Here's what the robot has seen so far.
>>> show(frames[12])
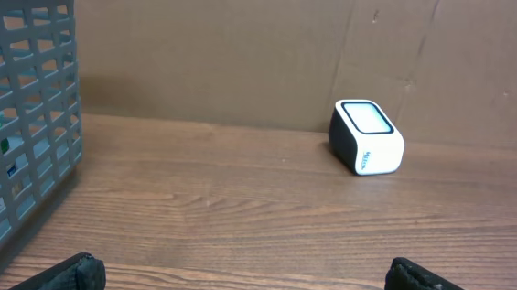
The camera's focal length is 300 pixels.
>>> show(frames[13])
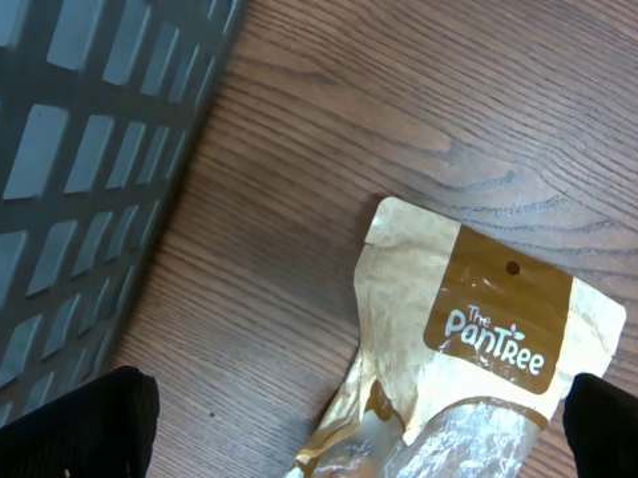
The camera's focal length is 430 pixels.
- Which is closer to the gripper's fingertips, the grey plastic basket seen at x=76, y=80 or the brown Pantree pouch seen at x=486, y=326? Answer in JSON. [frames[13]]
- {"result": "grey plastic basket"}
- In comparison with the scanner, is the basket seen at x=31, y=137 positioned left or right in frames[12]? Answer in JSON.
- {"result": "left"}
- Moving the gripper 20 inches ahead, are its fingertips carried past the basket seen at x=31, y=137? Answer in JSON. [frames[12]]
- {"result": true}
